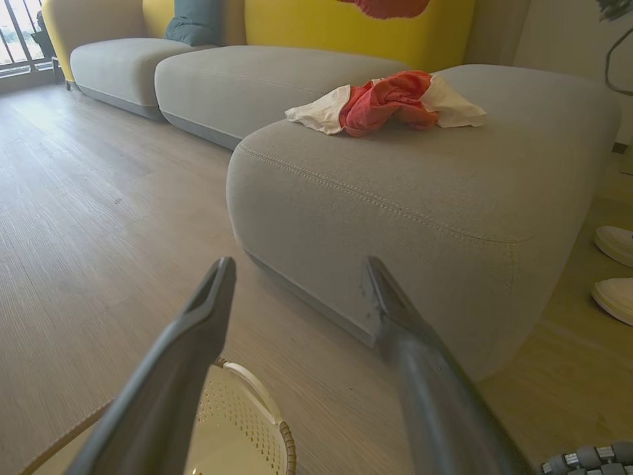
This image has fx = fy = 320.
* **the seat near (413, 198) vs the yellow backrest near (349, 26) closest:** seat
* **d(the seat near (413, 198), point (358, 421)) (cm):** 37
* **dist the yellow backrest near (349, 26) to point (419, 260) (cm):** 124
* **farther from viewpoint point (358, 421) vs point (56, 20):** point (56, 20)
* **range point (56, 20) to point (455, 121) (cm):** 270
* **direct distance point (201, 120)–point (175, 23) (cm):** 92
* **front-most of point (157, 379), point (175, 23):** point (157, 379)
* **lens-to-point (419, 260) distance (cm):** 41
